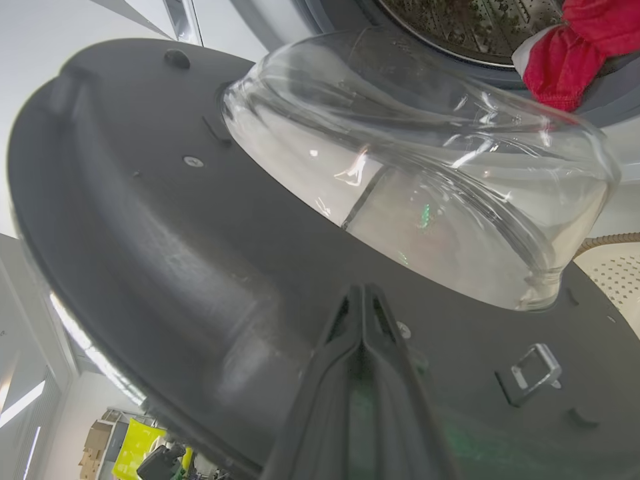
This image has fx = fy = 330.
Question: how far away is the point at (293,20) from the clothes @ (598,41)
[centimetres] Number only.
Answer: 27.6

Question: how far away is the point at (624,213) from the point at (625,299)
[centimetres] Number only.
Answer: 14.0

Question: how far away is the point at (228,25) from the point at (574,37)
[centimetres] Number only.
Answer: 34.2

